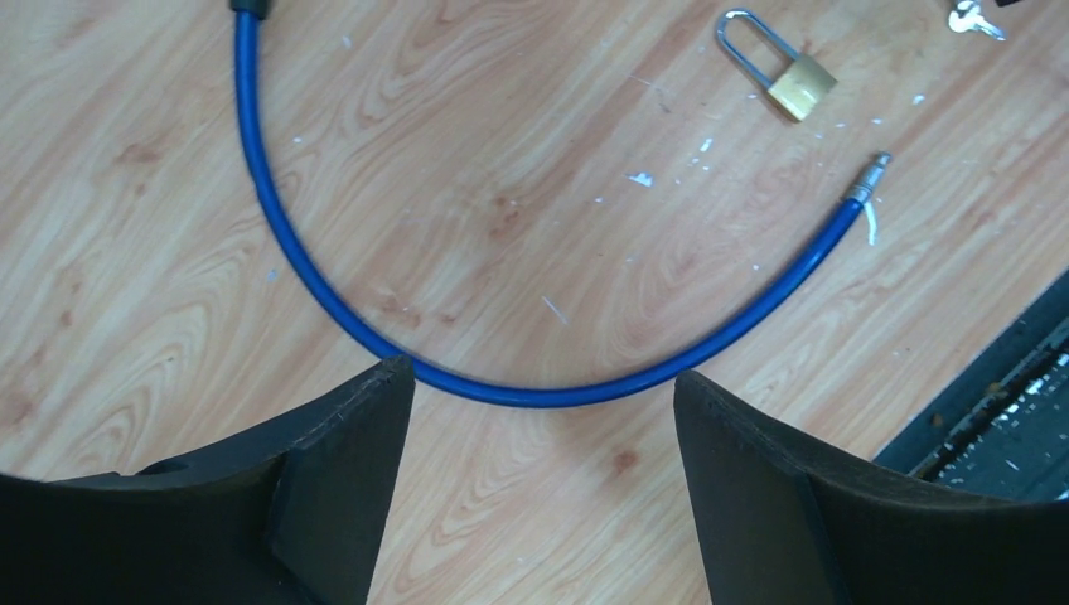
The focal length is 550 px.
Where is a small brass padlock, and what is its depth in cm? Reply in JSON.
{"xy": [807, 82], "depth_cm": 30.4}
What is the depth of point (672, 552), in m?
0.349
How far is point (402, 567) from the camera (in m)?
0.354
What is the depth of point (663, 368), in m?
0.328
